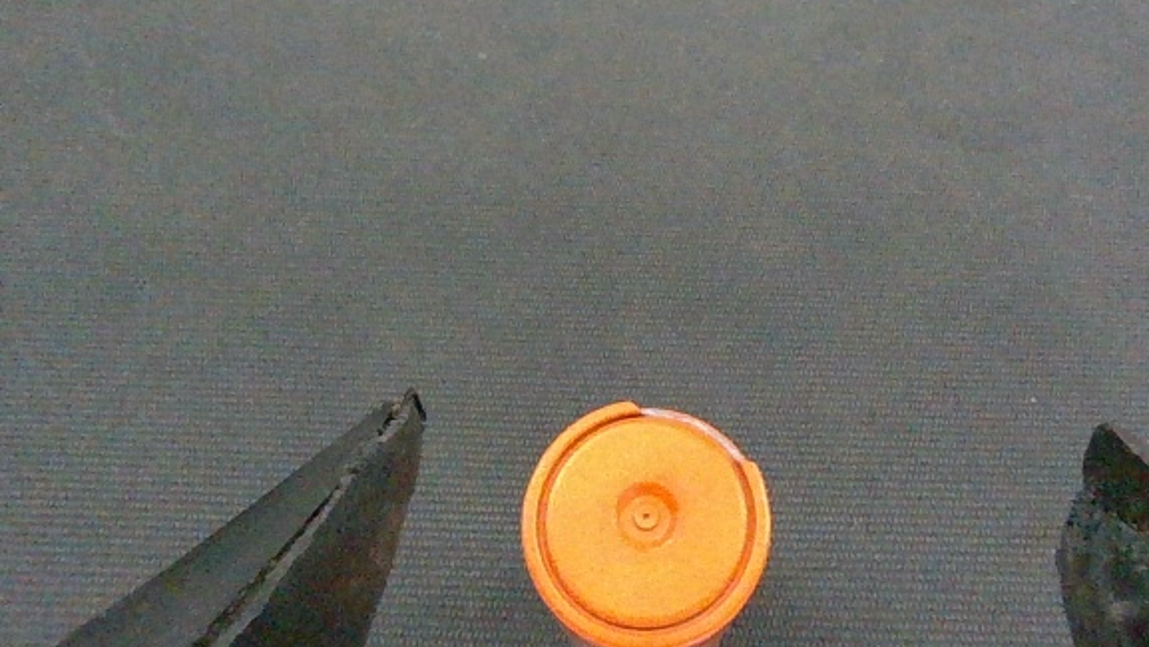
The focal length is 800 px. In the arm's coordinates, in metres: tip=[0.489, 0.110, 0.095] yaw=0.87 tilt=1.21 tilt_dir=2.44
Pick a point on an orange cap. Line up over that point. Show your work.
Orange cap: pixel (648, 544)
Where the gripper would land: (704, 558)
Gap right in the picture ≈ -0.010 m
Gap up in the picture ≈ 0.003 m
Picture right, in the arm's axes = (cos(yaw), sin(yaw)) = (cos(0.87), sin(0.87)) = (0.645, 0.764)
Picture up, in the arm's axes = (-sin(yaw), cos(yaw)) = (-0.764, 0.645)
Move = gap right × picture right + gap up × picture up = -0.010 × (0.645, 0.764) + 0.003 × (-0.764, 0.645) = (-0.009, -0.006) m
New position = tip + move = (0.489, 0.110) + (-0.009, -0.006) = (0.480, 0.104) m
Length of the move = √((-0.009)² + (-0.006)²) = 0.011 m
Lined up before moving (within 0.02 m)? 0.011 < 0.02, so yes
